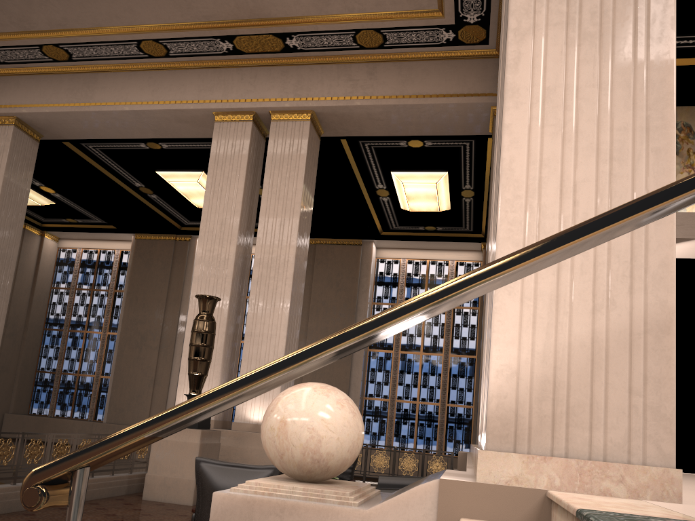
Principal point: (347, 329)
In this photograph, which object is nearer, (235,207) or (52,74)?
(235,207)

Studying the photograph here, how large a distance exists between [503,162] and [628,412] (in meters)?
1.16

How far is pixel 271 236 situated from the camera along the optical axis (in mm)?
9820

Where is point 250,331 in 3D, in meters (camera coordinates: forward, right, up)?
(9.58, -1.56, -0.04)

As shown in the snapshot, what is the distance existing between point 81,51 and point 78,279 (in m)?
9.83

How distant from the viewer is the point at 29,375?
18.3 meters

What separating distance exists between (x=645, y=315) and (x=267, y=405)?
293 inches

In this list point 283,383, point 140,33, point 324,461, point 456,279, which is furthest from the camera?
point 140,33

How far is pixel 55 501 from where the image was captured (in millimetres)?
2052

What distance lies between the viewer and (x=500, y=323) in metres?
2.46

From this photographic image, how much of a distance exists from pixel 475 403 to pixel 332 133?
7.82m

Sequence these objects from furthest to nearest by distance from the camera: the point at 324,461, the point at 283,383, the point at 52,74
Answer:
the point at 52,74, the point at 324,461, the point at 283,383

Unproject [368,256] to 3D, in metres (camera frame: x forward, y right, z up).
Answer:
(16.57, 0.59, 2.02)

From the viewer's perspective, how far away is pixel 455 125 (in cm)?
1009

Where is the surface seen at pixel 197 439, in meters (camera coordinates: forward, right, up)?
(7.74, -1.95, -1.44)

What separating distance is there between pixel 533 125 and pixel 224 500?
2082 millimetres

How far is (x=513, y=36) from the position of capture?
268cm

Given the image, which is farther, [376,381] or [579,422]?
[376,381]

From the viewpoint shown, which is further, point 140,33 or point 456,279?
point 140,33

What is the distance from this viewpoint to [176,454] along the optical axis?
7.75 meters

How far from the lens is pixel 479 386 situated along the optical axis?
343 inches

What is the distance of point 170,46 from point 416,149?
471cm

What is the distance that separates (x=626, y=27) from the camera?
2.59 meters
